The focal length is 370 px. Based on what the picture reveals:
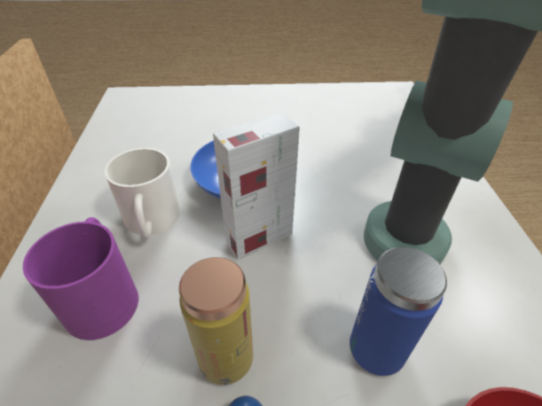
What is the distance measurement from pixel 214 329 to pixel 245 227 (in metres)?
0.187

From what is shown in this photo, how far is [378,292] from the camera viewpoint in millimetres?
320

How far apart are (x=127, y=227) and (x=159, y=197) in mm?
84

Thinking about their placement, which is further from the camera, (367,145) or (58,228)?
(367,145)

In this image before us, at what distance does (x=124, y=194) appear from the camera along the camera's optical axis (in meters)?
0.486

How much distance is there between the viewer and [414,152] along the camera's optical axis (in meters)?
0.389

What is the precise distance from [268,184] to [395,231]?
183mm

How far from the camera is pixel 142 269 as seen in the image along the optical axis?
497 millimetres

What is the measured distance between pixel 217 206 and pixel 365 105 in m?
0.439

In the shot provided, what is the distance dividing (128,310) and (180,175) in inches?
10.67

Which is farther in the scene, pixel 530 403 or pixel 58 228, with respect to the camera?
pixel 58 228

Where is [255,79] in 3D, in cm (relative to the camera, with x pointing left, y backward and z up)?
(11.9, -274.1, 92.6)

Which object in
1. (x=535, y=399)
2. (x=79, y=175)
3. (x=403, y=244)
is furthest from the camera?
(x=79, y=175)

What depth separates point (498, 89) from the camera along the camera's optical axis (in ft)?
0.998

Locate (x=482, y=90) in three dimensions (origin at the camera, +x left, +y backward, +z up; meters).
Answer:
(-0.175, -0.301, 0.093)

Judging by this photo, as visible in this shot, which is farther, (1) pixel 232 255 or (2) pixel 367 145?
(2) pixel 367 145

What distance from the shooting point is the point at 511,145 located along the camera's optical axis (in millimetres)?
2138

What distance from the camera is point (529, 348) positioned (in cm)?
41.9

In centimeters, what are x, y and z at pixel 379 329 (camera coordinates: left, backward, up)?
(-9.9, -33.7, -11.6)

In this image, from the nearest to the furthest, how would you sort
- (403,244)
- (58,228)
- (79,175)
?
(58,228) → (403,244) → (79,175)

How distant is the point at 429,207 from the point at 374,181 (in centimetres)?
20.0

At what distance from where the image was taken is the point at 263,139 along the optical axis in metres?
0.397

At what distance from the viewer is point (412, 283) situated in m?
0.307
